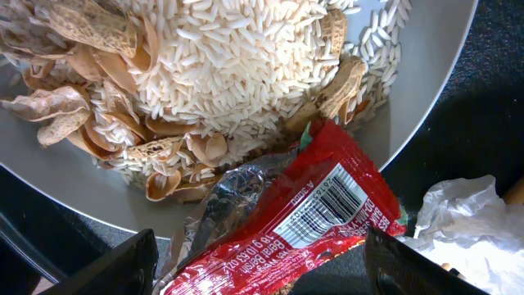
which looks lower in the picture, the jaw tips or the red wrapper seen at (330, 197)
the jaw tips
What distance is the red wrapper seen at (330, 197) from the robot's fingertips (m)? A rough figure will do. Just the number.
0.03
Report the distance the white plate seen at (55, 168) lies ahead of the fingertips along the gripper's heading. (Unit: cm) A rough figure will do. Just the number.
3
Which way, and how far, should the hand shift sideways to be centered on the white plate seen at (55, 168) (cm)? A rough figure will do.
9 left
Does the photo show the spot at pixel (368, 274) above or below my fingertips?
below
